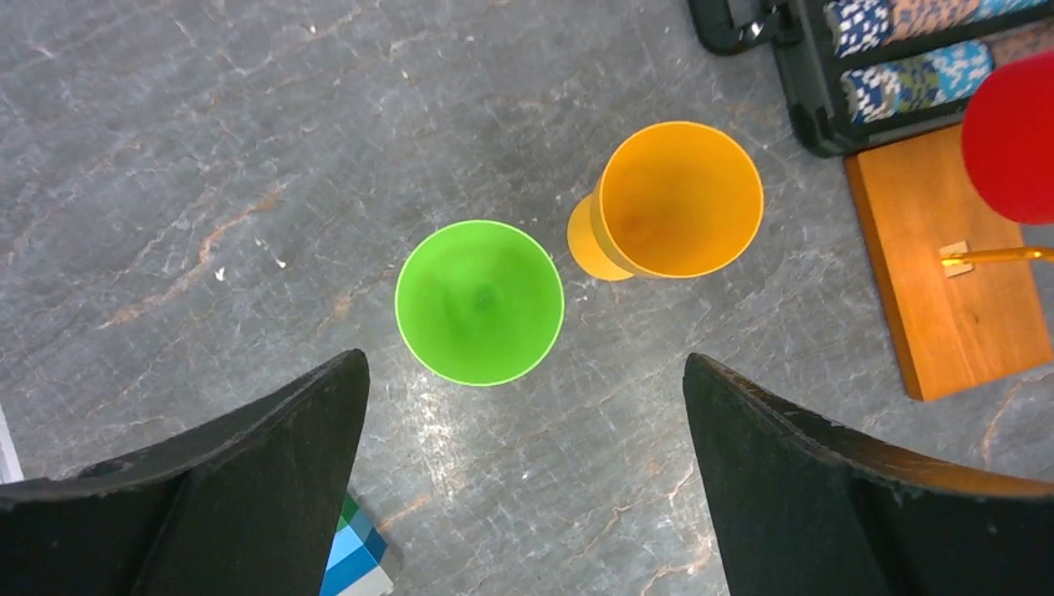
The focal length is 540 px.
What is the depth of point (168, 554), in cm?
6.6
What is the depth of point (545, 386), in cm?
43.5
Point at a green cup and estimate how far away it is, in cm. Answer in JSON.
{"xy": [477, 288], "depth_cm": 37.4}
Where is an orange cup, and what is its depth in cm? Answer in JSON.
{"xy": [668, 217], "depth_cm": 35.9}
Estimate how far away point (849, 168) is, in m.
0.442
